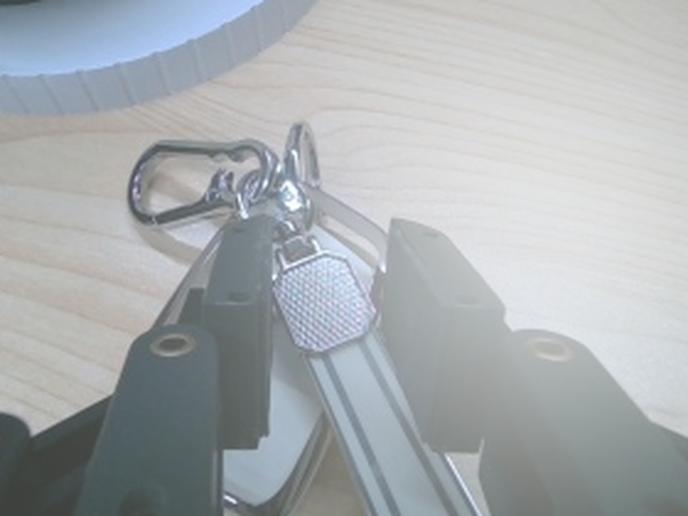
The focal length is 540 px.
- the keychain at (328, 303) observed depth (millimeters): 93
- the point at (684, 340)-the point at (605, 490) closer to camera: point at (605, 490)
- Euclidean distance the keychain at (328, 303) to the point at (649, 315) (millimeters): 78
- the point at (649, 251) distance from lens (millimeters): 134
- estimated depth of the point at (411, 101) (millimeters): 149
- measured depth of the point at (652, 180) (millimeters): 142
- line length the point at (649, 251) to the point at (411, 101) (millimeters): 69
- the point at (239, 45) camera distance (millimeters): 147
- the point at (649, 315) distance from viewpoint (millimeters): 127
